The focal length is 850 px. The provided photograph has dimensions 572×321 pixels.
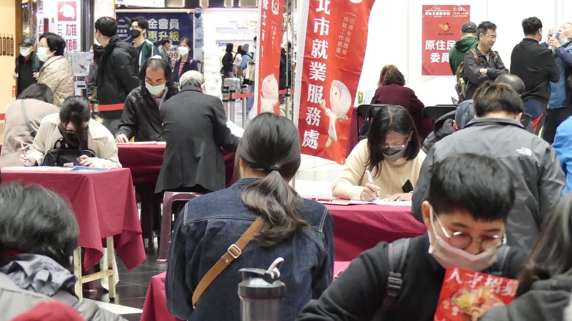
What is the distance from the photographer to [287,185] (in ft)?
9.27

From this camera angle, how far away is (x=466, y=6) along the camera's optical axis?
11.5 m

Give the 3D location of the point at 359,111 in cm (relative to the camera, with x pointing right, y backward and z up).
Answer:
(78, -907, 53)

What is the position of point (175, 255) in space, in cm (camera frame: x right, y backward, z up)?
(-37, -287, -32)

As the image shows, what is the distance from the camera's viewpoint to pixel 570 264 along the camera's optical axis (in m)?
1.56

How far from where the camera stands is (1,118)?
8989mm

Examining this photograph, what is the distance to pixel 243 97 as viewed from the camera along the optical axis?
1375 cm

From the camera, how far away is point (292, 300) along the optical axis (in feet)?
8.82

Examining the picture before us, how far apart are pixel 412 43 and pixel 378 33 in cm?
49

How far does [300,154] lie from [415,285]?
1.11 m

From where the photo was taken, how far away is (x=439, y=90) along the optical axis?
38.2 feet

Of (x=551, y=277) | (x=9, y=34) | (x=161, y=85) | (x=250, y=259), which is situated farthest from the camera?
(x=9, y=34)

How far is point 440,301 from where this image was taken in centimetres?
177

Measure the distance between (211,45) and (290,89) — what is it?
9571mm

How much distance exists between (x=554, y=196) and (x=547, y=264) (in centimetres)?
215

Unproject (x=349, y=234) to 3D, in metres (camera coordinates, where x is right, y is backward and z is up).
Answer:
(0.35, -4.65, -0.41)

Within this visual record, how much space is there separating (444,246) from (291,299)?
85 cm

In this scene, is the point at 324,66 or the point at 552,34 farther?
the point at 552,34

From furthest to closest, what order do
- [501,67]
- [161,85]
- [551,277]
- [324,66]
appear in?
[501,67], [161,85], [324,66], [551,277]

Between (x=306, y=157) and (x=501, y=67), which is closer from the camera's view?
(x=501, y=67)

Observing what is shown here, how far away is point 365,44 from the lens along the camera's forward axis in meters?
5.96

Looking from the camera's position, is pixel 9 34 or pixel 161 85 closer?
pixel 161 85

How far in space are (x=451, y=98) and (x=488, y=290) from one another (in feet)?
28.3
